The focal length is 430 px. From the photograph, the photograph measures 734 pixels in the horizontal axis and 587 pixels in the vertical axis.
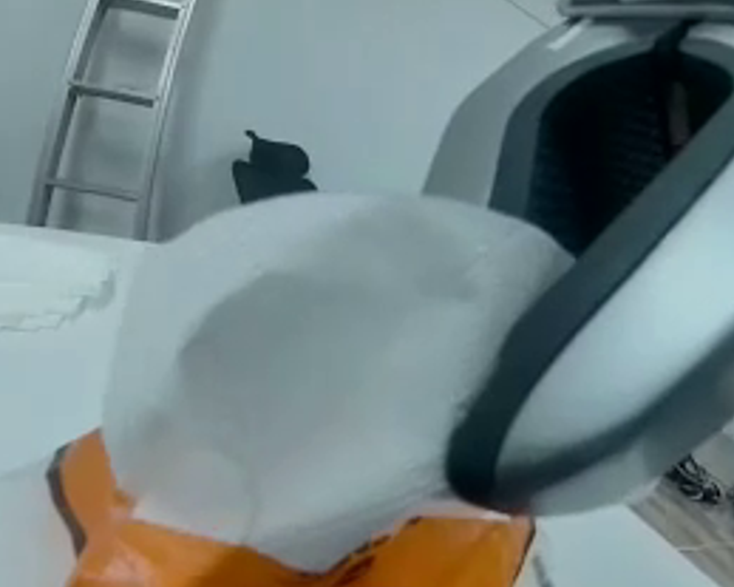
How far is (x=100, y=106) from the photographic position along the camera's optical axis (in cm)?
147.3

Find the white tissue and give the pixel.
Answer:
(313,378)

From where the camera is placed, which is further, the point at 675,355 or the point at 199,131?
the point at 199,131

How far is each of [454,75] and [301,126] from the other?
29.00 inches

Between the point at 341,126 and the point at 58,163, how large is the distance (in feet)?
3.587

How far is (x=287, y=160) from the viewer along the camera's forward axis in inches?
65.87

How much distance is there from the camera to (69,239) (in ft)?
1.535

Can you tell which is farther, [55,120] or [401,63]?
[401,63]

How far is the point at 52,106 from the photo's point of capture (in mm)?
1382

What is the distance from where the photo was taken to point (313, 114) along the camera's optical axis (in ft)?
5.759

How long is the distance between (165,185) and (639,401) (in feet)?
6.033

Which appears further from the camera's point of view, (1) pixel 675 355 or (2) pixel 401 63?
(2) pixel 401 63

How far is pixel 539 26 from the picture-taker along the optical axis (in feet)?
6.407

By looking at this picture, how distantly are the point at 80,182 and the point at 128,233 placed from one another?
27.5 cm

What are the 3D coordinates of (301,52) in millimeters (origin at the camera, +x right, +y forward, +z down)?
(-256, 1669, -974)

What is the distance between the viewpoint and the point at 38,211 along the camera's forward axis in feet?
4.237

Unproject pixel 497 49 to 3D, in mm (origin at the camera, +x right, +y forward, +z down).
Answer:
(595, 1924, -1171)

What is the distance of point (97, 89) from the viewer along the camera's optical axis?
1.316m
